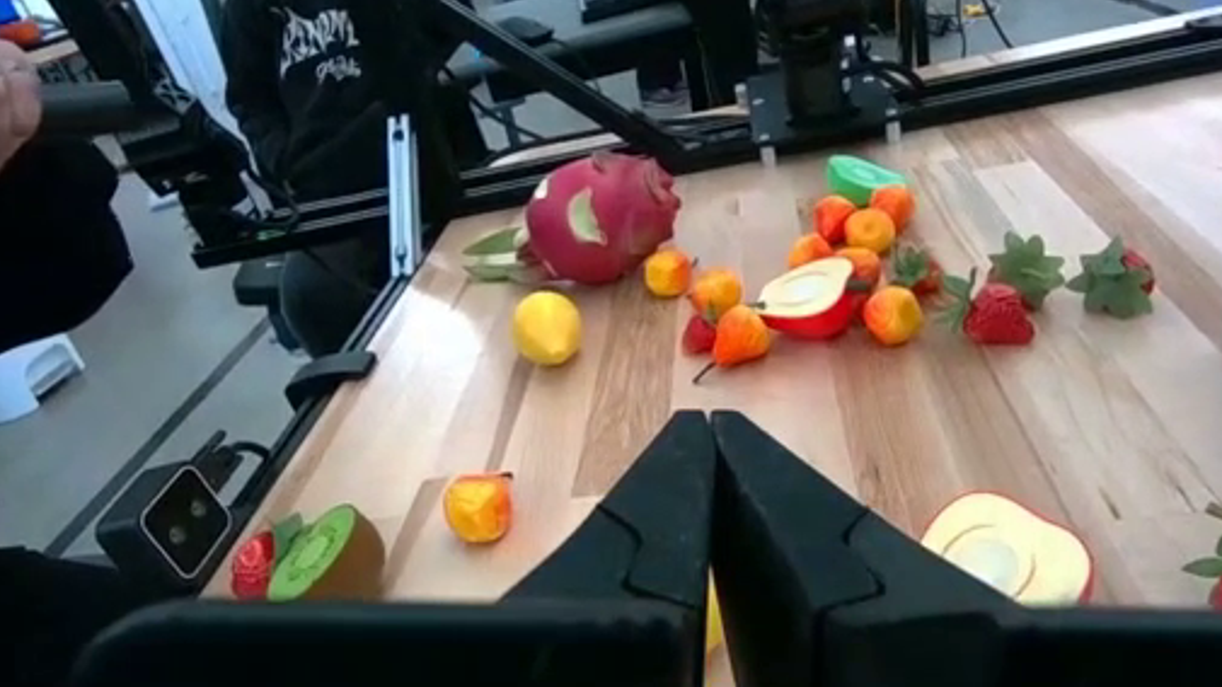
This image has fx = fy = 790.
Quick one: tapping the orange-yellow fruit near (x=475, y=501) to move it nearer the strawberry near (x=990, y=318). left or right side, as seen in the image? left
If the gripper ignored the item closer to the image's top edge, which of the strawberry near (x=990, y=318) or the orange-yellow fruit near (x=475, y=501) would it pick? the orange-yellow fruit
If you crop this photo from the top edge downward, is the orange-yellow fruit near (x=475, y=501) the last of the two to be cut away, compared with the yellow lemon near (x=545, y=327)? yes
Viewing this image upside down (turned, not mirrored), which side of the strawberry near (x=990, y=318) is the orange-yellow fruit near (x=475, y=501) on, right or left? right
